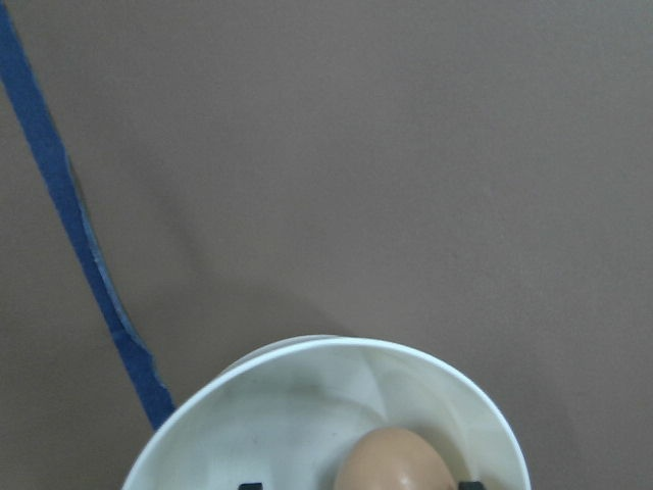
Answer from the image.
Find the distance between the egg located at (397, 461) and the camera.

About 162 millimeters from the camera.

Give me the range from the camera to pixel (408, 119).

That's 175 millimeters.

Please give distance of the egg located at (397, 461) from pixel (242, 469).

Roughly 56 millimeters.

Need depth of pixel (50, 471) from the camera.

It's roughly 164 millimeters from the lens.

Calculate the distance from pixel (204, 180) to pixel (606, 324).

approx 172 millimeters

